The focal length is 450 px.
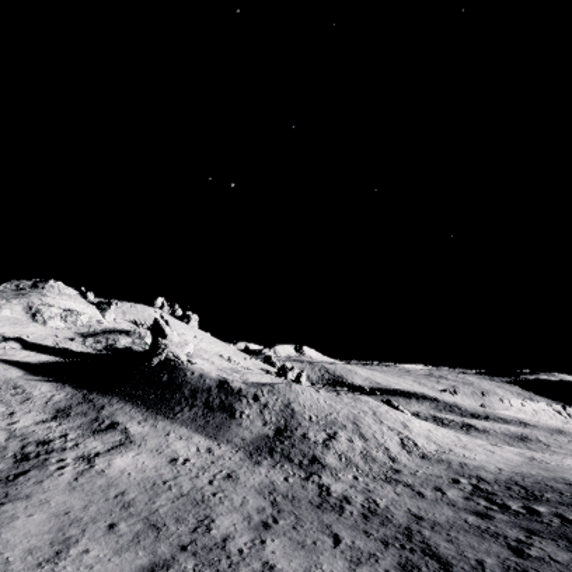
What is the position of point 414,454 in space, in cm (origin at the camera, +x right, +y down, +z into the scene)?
(664, 889, 2388)

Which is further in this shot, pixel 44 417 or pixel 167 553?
pixel 44 417

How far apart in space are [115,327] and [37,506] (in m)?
39.6

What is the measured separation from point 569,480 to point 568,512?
19.2ft

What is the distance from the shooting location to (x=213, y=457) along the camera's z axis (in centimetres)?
1944

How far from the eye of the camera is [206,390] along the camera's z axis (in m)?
28.1

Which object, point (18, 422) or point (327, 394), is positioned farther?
point (327, 394)

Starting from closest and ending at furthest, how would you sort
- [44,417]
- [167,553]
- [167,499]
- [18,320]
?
[167,553] < [167,499] < [44,417] < [18,320]

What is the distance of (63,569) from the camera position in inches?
369

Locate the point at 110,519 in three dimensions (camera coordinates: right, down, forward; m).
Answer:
(-4.84, 6.42, 12.24)

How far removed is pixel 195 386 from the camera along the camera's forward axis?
2863 centimetres

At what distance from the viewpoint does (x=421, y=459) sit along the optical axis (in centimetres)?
2320

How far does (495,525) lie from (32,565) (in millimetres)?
12611

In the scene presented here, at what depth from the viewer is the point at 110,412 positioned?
24.2 m

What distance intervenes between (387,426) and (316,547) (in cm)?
1707

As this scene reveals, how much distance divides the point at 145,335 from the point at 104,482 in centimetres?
3290

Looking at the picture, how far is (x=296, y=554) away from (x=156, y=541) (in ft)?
11.4

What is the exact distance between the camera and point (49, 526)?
1143cm

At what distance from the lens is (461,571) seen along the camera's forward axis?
10.8 metres

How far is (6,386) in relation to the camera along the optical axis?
88.0 ft

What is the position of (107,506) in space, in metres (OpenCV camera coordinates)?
(-5.26, 6.50, 13.09)

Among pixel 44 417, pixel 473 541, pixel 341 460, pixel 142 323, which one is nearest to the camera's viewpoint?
pixel 473 541
